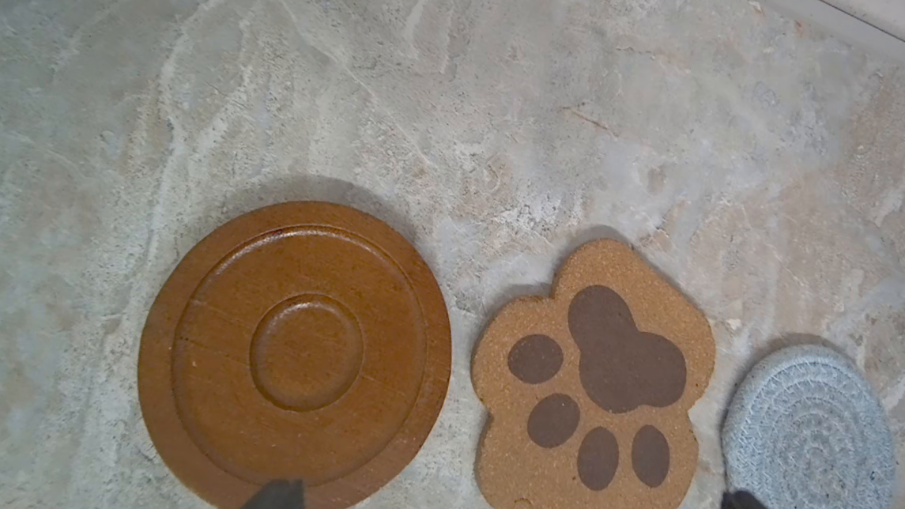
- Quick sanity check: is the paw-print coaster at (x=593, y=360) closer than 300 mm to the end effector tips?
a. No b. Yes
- b.
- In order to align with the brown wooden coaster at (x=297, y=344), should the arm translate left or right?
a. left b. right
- a.
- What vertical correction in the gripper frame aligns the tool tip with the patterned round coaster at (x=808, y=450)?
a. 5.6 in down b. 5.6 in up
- a.
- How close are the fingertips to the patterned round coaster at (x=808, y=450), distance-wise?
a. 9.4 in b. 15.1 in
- a.
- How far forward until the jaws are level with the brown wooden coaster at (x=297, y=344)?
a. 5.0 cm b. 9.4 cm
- b.
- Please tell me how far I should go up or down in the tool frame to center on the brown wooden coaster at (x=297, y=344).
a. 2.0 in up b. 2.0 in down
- b.
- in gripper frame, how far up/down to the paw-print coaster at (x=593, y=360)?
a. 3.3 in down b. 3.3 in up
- a.
